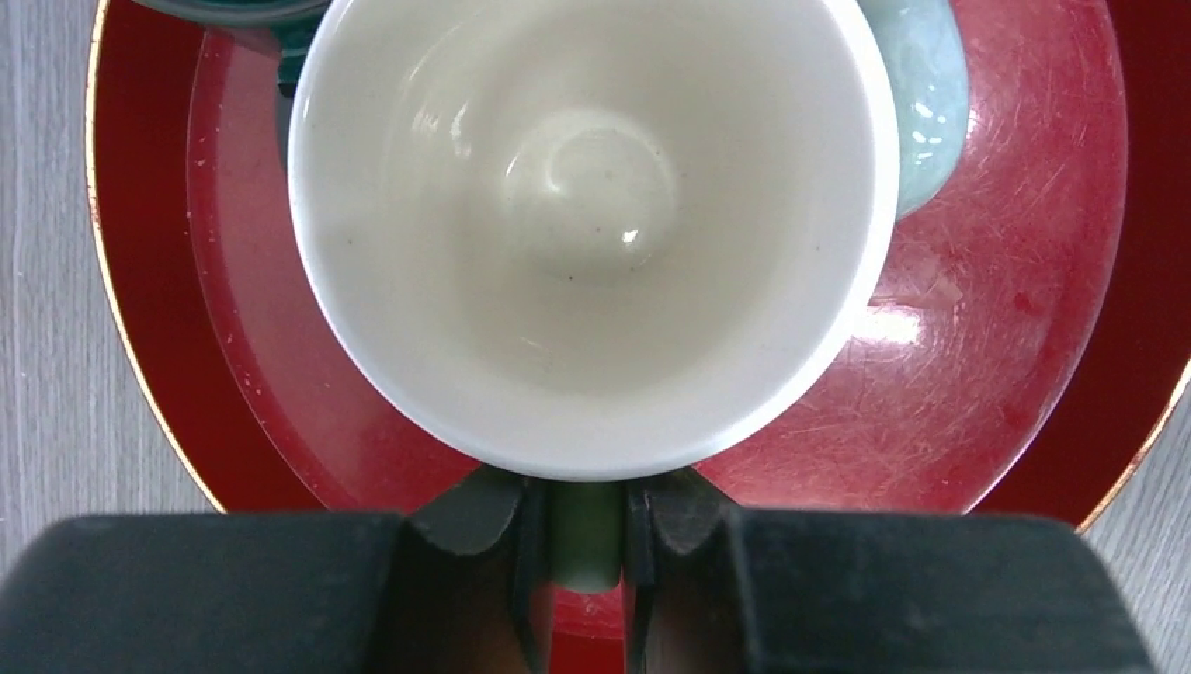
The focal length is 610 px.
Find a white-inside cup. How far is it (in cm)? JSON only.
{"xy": [593, 172], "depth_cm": 12.0}
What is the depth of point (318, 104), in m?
0.08
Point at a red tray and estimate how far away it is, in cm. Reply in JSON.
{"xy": [912, 428], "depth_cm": 19.3}
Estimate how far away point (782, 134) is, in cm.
9.1
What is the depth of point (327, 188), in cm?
8.3
